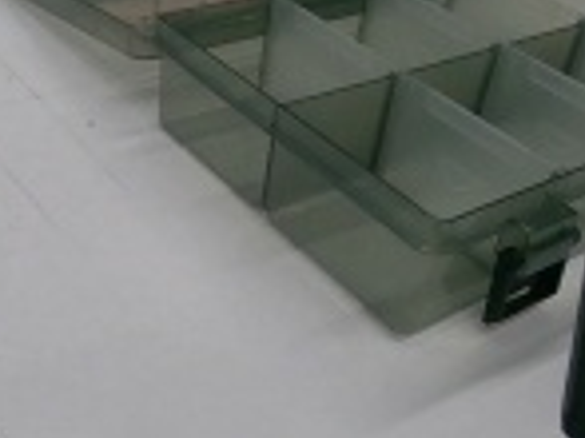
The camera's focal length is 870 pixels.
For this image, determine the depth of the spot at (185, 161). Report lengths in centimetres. 29.5
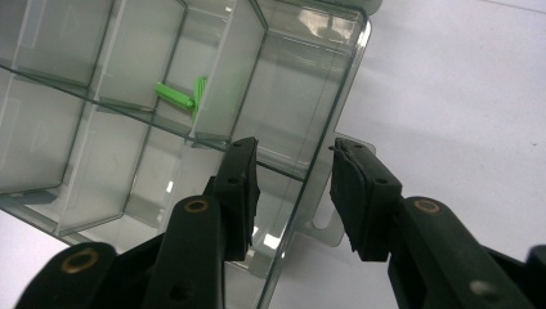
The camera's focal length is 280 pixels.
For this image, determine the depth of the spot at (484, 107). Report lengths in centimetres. 12.6
